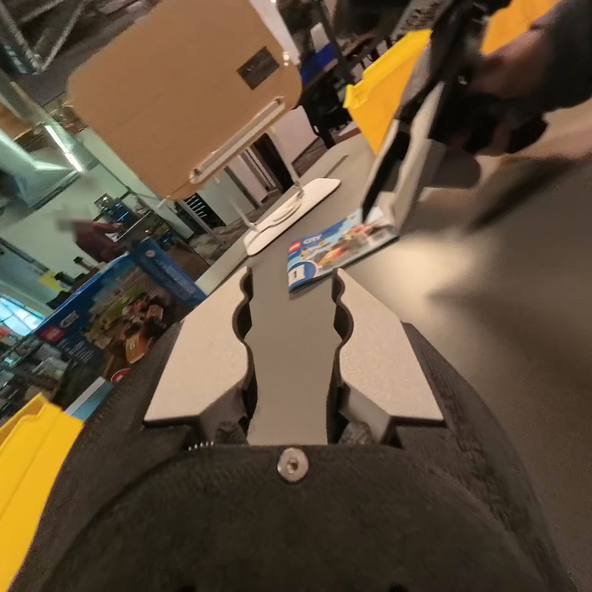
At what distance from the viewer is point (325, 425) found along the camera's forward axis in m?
0.162

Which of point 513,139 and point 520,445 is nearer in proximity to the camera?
point 520,445

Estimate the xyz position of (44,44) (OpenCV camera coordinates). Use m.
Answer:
(-2.391, -2.388, 2.362)

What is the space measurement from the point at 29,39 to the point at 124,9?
1265 mm

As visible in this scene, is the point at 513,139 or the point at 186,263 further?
the point at 186,263

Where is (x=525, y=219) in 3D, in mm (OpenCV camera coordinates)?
(163, -54, 176)

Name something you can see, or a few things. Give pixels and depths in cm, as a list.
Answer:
- blue instruction booklet [339,246]: 30.6 cm
- blue set box [112,304]: 36.0 cm
- white stand [294,208]: 50.6 cm
- grey table [480,352]: 13.7 cm

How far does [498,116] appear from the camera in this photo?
18.1 cm

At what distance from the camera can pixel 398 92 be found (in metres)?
0.352

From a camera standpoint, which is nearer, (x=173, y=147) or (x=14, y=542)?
(x=14, y=542)

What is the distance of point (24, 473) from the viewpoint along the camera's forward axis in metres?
0.195

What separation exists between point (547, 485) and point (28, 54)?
12.803ft

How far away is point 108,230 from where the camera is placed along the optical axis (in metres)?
4.346

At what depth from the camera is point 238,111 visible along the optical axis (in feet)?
1.432

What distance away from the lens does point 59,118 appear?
3203 millimetres

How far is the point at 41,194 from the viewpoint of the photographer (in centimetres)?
474.4

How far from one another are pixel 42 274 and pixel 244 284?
681.6cm

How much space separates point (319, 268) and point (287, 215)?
24.8 cm
